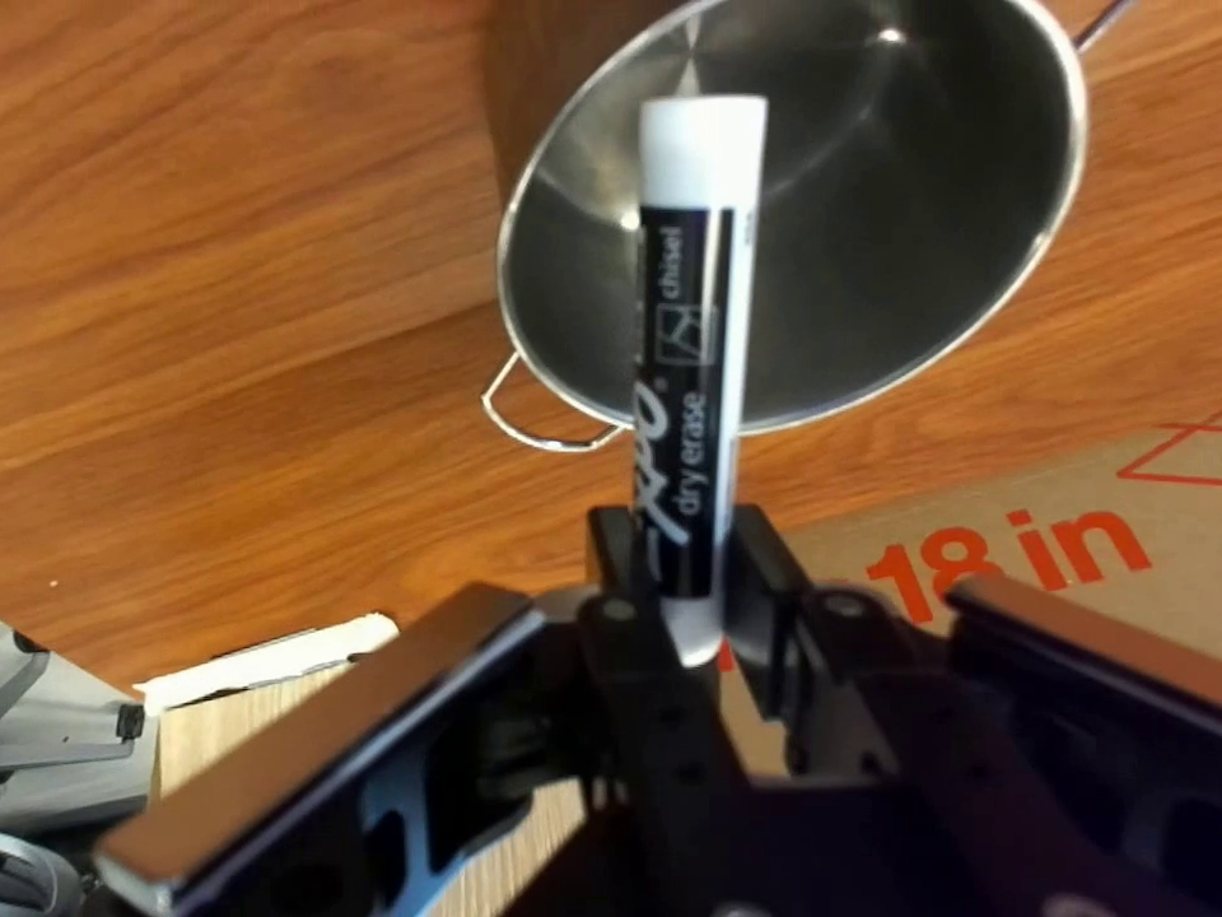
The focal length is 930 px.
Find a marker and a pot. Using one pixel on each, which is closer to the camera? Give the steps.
Marker: at (688, 336), depth ≈ 14.2 cm
Pot: at (895, 275), depth ≈ 18.2 cm
Compare the depths: 14.2 < 18.2
Closer: marker
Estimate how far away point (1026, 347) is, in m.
0.275
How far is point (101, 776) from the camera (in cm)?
235.9
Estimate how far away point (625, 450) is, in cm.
29.5
